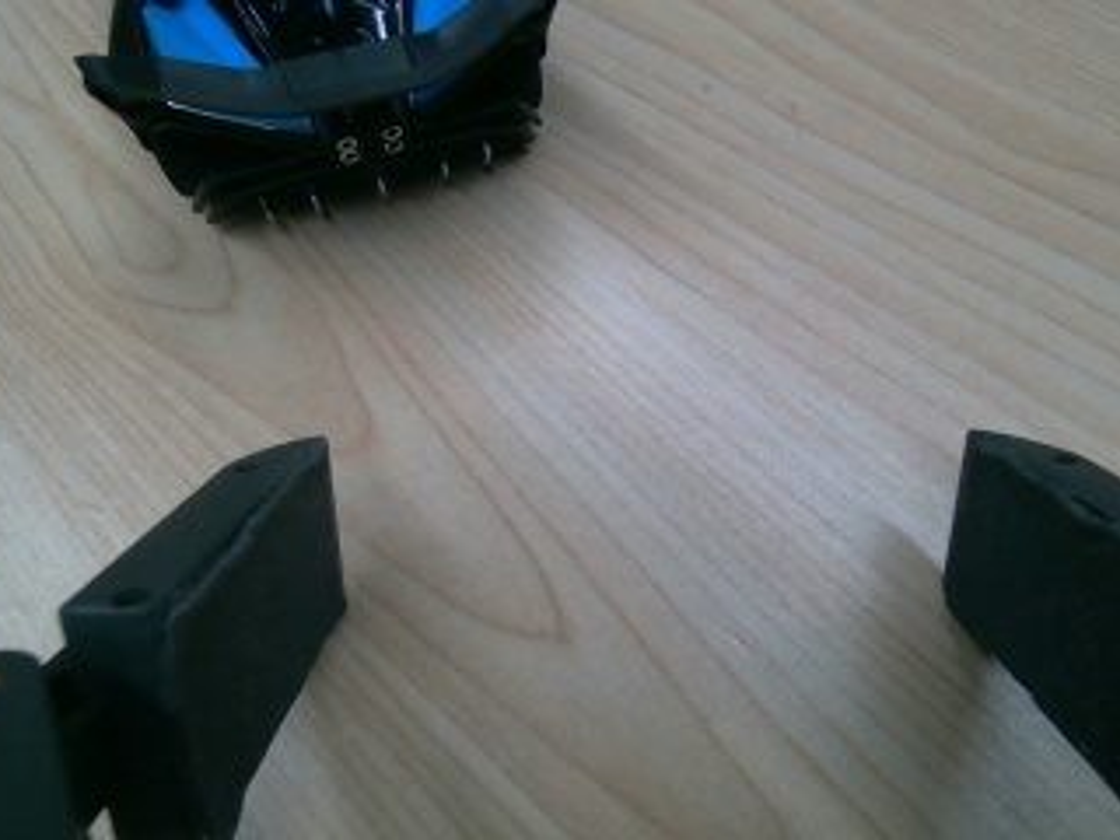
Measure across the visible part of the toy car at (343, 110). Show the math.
Real size ≈ 6.6 cm
Endpoints: (113, 110), (537, 110)
Size in the image = 537 − 113 = 424 px
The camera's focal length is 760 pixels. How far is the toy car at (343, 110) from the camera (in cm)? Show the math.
Depth = focal length × real size ÷ size in the image = 760 × 6.6 ÷ 424 = 11.8 cm
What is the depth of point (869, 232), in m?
0.132
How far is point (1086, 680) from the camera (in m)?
0.067
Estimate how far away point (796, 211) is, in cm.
13.5
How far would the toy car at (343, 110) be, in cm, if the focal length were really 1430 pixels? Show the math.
Depth = focal length × real size ÷ size in the image = 1430 × 6.6 ÷ 424 = 22.3 cm
